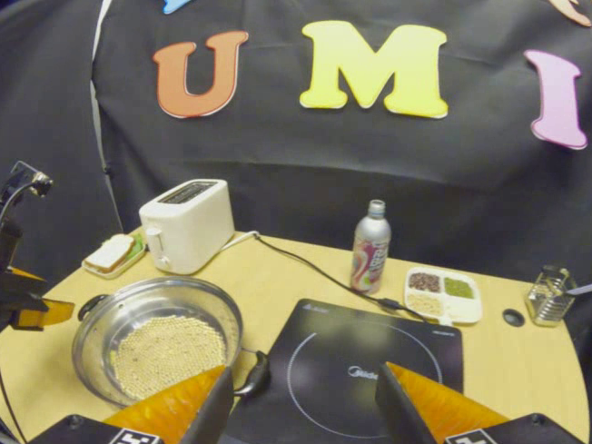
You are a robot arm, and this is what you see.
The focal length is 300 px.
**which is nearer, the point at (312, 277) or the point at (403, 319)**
the point at (403, 319)

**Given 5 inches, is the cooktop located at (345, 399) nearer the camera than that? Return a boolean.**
false

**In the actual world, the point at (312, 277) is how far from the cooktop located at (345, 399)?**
around 13.8 inches

